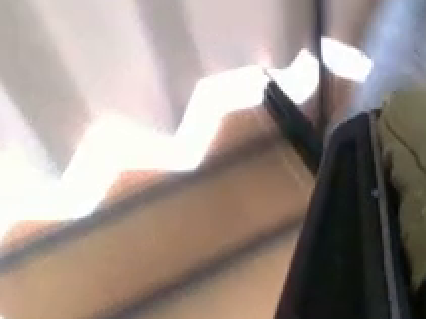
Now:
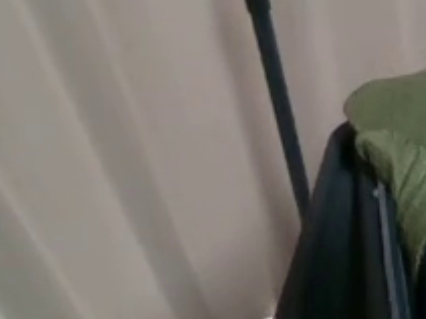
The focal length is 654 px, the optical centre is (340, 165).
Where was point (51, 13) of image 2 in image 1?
out of view
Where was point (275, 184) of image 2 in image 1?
out of view
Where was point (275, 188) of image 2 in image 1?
out of view
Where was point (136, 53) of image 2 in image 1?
out of view
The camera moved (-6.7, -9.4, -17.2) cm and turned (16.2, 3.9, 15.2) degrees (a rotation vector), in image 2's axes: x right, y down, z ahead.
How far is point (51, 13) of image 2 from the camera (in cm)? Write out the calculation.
In image 1: out of view, so can't triangulate
Depth by eye ≈ 75.5 cm
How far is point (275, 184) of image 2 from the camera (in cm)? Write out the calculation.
In image 1: out of view, so can't triangulate
Depth by eye ≈ 111.8 cm
